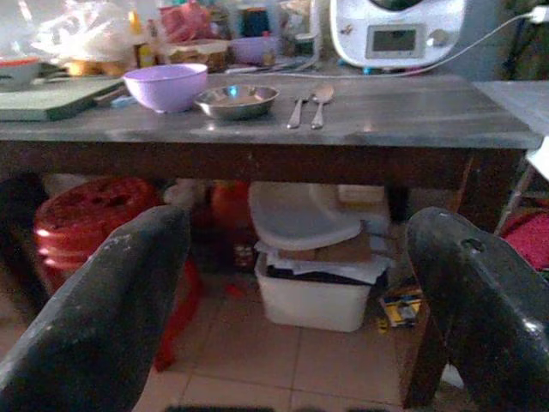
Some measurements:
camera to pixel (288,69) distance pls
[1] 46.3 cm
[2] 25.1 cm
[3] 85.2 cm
3
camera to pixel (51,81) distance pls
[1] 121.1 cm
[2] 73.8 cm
2
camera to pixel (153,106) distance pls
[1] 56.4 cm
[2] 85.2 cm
1
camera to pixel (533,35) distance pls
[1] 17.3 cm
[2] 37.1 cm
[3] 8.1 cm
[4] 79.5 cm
4
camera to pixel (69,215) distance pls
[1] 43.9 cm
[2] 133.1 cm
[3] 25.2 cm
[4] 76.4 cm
4
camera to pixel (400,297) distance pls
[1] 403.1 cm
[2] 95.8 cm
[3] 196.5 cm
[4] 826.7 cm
2
